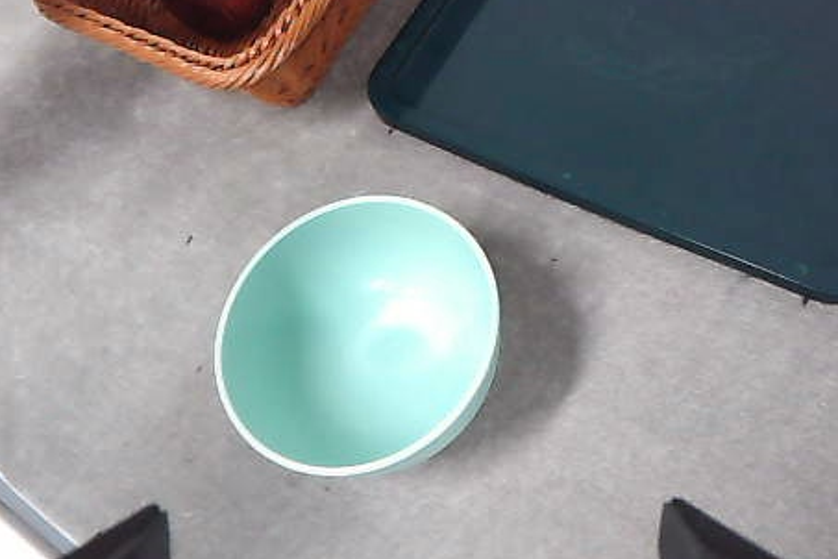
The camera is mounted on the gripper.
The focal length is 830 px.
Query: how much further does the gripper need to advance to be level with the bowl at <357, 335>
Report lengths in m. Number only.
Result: 0.256
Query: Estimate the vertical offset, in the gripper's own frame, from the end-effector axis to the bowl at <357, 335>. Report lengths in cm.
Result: down: 7.1
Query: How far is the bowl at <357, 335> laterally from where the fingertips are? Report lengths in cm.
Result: left: 2.7
